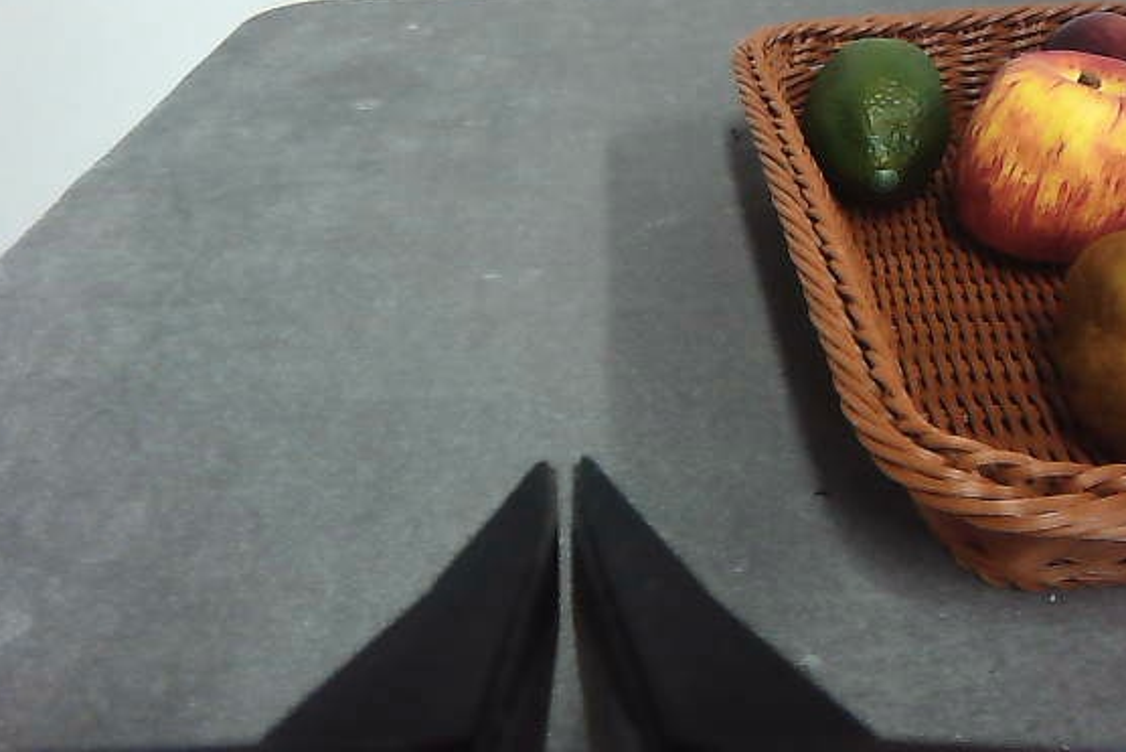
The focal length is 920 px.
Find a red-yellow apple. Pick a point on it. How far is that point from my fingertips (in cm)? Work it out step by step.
Where the fingertips would meet: pixel (573, 488), depth ~ 12.3 cm
Red-yellow apple: pixel (1070, 155), depth ~ 29.9 cm
Ahead = object depth - fingertip depth = 29.9 - 12.3 = 17.6 cm
Right of the fingertips ~ 16.2 cm
Down from the fingertips ~ -6.6 cm
Total distance = sqrt(ahead**2 + right**2 + down**2) = sqrt(17.6**2 + 16.2**2 + (-6.6)**2) = 24.8 cm
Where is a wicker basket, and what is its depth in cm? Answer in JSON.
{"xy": [930, 325], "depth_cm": 31.3}
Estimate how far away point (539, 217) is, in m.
0.413
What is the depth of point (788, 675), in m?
0.074
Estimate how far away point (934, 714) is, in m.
0.212
